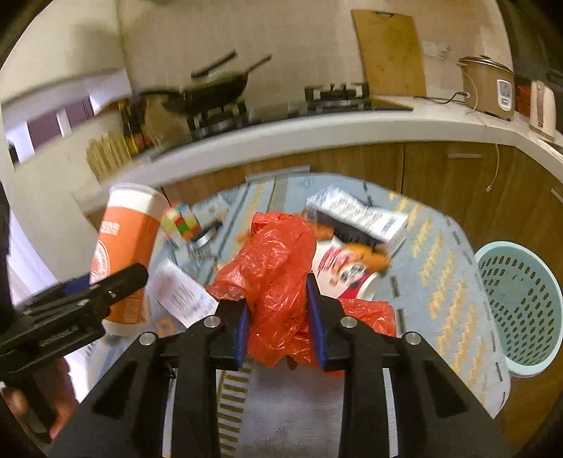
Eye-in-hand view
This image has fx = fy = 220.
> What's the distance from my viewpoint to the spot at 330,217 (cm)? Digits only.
26.3
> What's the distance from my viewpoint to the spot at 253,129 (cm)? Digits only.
44.7
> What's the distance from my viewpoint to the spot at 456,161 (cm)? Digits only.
40.4
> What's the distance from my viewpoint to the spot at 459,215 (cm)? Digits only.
50.6
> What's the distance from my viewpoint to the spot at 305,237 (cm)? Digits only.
12.4
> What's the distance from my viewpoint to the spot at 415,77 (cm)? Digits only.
67.4
